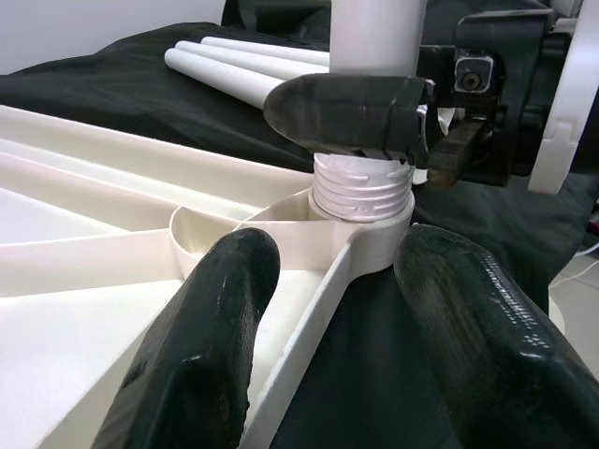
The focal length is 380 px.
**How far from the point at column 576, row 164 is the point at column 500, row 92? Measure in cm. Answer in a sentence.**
A string stretched from the point at column 500, row 92 to the point at column 576, row 164 would measure 3.3cm.

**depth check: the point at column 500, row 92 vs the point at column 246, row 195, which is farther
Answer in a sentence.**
Of the pair the point at column 500, row 92 and the point at column 246, row 195, the one farther out is the point at column 246, row 195.

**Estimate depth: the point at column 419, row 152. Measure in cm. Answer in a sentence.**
The estimated depth of the point at column 419, row 152 from the camera is 12.4cm.

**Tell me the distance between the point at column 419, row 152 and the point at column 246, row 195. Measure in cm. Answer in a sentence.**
Taking depth into account, the point at column 419, row 152 and the point at column 246, row 195 are 12.5cm apart.

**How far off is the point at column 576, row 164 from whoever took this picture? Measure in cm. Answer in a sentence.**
The point at column 576, row 164 appears at a camera distance of 12.0cm.

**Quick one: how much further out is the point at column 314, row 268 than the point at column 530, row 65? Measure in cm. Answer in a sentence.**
The depth gap between the point at column 530, row 65 and the farther point at column 314, row 268 is 7.9cm.

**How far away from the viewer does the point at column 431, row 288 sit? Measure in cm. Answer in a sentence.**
By my estimate, the point at column 431, row 288 is 7.8cm from the camera.

